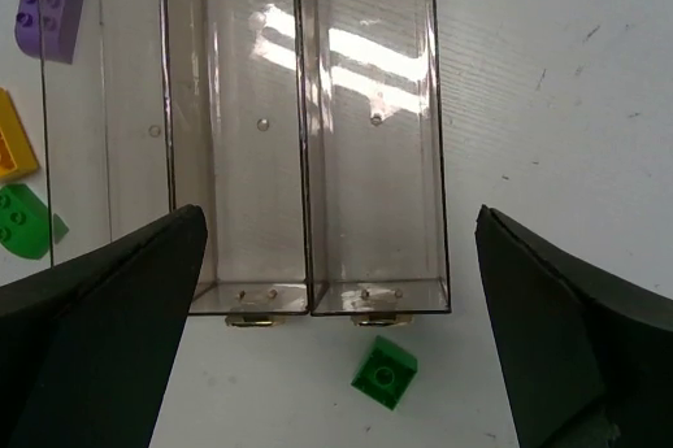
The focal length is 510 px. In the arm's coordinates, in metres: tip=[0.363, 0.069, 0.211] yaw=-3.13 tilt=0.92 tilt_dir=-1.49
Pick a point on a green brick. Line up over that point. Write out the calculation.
Green brick: at (389, 369)
Going straight down, the gripper lands at: (378, 194)
Offset right in the picture ≈ 0.008 m
Offset up in the picture ≈ -0.111 m
Picture right, in the arm's axes = (cos(yaw), sin(yaw)) = (cos(-3.13), sin(-3.13)) = (-1.000, -0.012)
Picture up, in the arm's axes = (-sin(yaw), cos(yaw)) = (0.012, -1.000)
Move = offset right × picture right + offset up × picture up = 0.008 × (-1.000, -0.012) + (-0.111) × (0.012, -1.000) = (-0.009, 0.111) m
New position = tip + move = (0.363, 0.069) + (-0.009, 0.111) = (0.354, 0.180) m
Length of the move = √((-0.009)² + 0.111²) = 0.111 m
Lined up to begin with (within 0.02 m)? 0.111 ≥ 0.02, so no
